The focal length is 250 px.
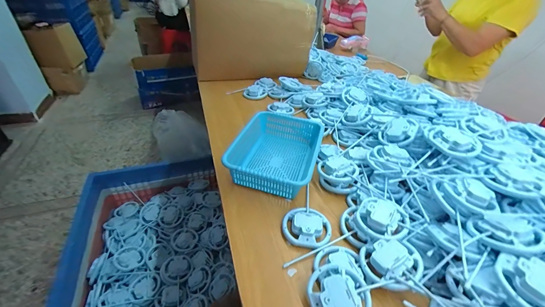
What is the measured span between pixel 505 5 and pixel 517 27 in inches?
4.90

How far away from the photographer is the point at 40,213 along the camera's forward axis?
5.108 feet

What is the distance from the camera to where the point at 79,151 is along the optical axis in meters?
2.15

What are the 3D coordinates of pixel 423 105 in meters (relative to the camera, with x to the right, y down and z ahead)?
(0.483, -0.153, 0.797)

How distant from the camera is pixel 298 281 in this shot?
46.3 cm

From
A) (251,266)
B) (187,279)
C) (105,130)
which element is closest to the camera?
(251,266)

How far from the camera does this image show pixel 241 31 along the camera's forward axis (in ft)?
4.36

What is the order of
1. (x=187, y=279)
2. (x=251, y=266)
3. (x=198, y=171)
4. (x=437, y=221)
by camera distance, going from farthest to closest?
(x=198, y=171) > (x=187, y=279) > (x=437, y=221) > (x=251, y=266)

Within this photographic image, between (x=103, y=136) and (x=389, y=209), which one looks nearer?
(x=389, y=209)

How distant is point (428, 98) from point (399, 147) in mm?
245

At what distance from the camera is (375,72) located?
128.8 centimetres

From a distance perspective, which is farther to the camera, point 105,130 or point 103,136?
point 105,130

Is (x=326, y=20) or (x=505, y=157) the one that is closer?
(x=505, y=157)

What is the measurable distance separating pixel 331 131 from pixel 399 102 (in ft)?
0.84

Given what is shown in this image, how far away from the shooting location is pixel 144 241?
3.342ft

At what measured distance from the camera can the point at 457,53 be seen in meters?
1.37

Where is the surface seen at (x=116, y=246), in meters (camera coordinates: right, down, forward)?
(-0.632, 0.378, 1.019)

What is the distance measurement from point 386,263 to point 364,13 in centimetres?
257.5

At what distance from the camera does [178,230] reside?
1077 mm

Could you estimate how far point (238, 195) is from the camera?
2.048ft

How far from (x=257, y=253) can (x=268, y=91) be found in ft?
2.57

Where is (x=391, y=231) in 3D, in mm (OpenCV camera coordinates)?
(235, 153, 490)

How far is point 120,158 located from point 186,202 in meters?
1.17
